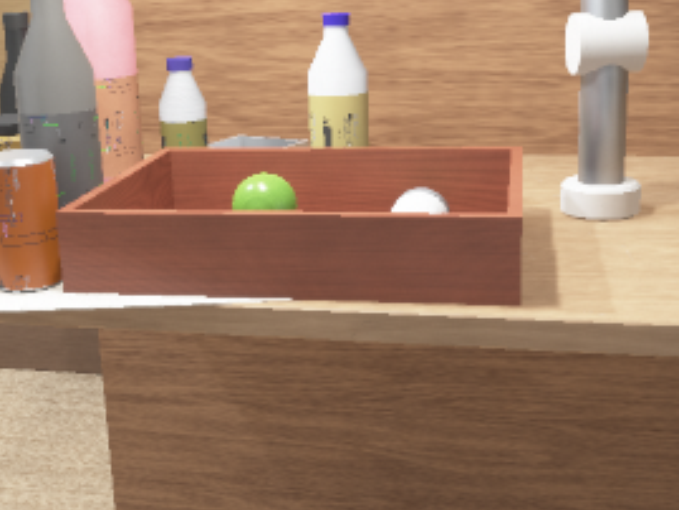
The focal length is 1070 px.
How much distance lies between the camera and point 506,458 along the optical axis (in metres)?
1.619

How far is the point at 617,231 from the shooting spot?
109.8 centimetres

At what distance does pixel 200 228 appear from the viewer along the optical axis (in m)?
0.907

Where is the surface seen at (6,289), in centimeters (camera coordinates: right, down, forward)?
(-30.0, 3.1, 94.4)

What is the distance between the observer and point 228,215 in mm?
900

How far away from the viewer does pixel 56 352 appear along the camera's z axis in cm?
249.8

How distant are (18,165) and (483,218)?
0.400 metres

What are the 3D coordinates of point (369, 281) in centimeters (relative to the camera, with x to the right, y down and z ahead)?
(2.5, 2.2, 89.6)

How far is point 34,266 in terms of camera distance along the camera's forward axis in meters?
0.939

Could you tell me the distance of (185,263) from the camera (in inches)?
36.16

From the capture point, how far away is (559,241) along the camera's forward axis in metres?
1.068

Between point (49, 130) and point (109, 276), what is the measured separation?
16.0 centimetres

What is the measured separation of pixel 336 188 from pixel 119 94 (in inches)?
10.86

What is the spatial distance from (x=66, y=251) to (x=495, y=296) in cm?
37.4

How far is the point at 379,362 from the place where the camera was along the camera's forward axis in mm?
1616

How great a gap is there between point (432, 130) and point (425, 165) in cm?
35.7

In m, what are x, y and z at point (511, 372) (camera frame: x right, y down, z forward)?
(0.249, 0.171, 1.579)
